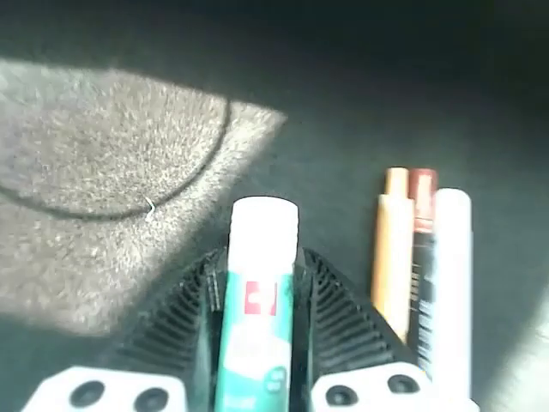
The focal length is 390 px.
<question>What's the range from the camera to the white pen @ (452, 284) in cm? Return JSON.</question>
<answer>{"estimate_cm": 15.7}</answer>
<question>depth check: the surface at (154, 100) vs the glue stick @ (258, 300), which is farther
Return JSON.</question>
<answer>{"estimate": "surface at (154, 100)"}</answer>
<question>Let me know whether the dark red pen @ (422, 223) is farther from the camera than 7 centimeters. Return JSON.</question>
<answer>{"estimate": true}</answer>
<question>Does the surface at (170, 388) sit beyond the 3 centimeters mark from the camera? Return JSON.</question>
<answer>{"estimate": true}</answer>
<question>Could you estimate how far the surface at (127, 222) is from the camera in cm? Return JSON.</question>
<answer>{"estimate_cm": 16.0}</answer>
<question>Is the orange pen @ (394, 249) less than 10 centimeters away from where the picture was taken? Return JSON.</question>
<answer>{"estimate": false}</answer>
<question>Work out how far the surface at (100, 251) is from the camera's viewpoint. Answer in cm. Return JSON.</question>
<answer>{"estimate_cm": 15.6}</answer>
<question>The surface at (453, 349): less than 19 centimeters from camera? Return JSON.</question>
<answer>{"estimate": true}</answer>
